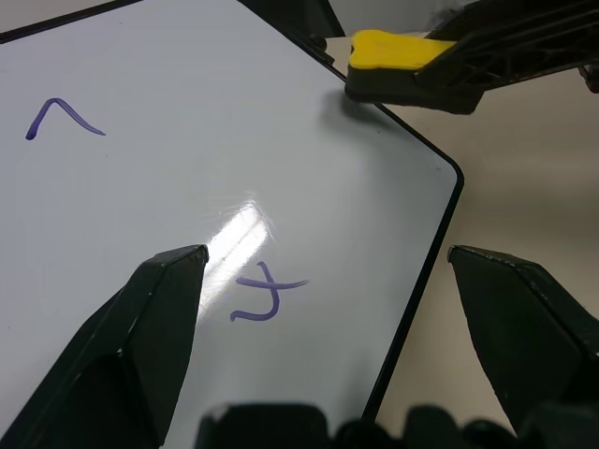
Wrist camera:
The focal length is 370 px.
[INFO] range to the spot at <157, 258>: 8.2cm
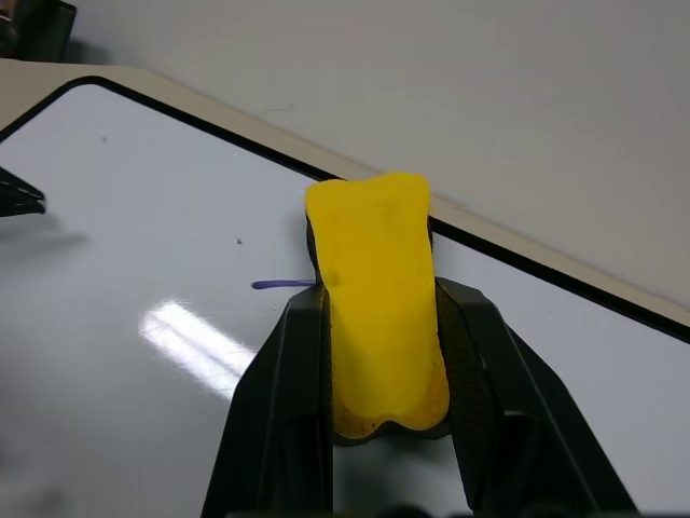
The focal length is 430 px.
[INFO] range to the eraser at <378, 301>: 9.8cm
